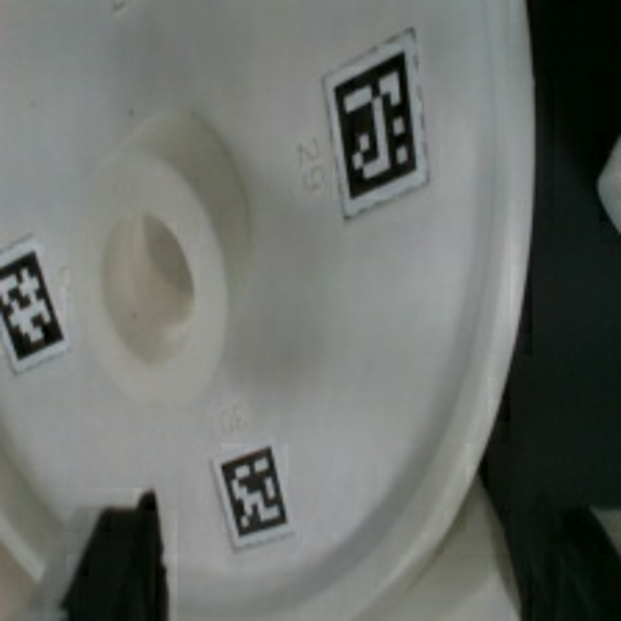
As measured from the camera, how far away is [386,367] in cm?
14.5

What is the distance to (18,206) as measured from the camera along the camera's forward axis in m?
0.144

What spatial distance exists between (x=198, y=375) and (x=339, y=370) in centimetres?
4.9

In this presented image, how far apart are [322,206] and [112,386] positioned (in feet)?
0.282

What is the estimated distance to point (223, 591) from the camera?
6.99 inches

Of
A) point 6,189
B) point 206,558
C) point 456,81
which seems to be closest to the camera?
point 456,81

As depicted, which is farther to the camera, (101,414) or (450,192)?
(101,414)

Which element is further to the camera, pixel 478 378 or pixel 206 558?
pixel 206 558

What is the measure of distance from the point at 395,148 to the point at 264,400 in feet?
0.217

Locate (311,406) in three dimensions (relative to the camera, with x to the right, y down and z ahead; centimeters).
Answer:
(-0.1, 2.0, 15.2)

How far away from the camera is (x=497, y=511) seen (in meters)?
0.161

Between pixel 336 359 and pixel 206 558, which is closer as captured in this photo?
pixel 336 359

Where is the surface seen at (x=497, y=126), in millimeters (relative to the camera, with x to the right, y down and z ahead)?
(48, -27, 116)

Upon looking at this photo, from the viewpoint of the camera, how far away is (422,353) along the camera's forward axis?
5.60 inches

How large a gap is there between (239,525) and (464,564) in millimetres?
82

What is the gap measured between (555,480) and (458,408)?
0.047 metres

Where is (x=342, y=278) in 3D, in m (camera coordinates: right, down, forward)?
(0.009, -0.005, 0.139)

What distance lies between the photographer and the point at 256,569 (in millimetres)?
174

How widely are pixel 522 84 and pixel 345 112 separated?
4.6cm

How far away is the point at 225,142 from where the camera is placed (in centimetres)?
13.2

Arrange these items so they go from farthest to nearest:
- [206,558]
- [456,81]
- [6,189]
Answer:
[206,558], [6,189], [456,81]

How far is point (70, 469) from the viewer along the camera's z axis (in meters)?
0.169

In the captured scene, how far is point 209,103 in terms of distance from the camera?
0.426 ft
